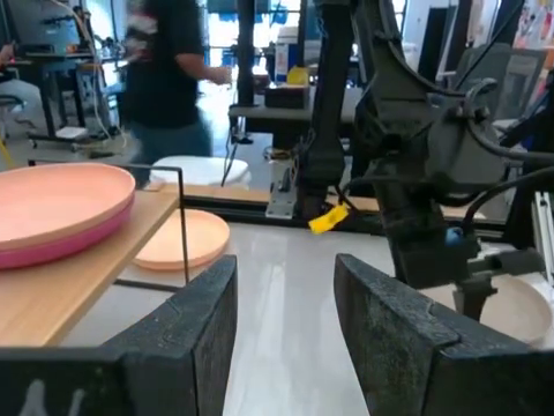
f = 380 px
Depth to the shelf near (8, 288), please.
26.5 centimeters
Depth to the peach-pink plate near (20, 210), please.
36.7 centimeters
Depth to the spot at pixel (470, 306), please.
33.3 centimeters
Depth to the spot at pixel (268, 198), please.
79.0 centimeters
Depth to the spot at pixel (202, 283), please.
8.3 centimeters
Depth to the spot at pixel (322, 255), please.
61.3 centimeters
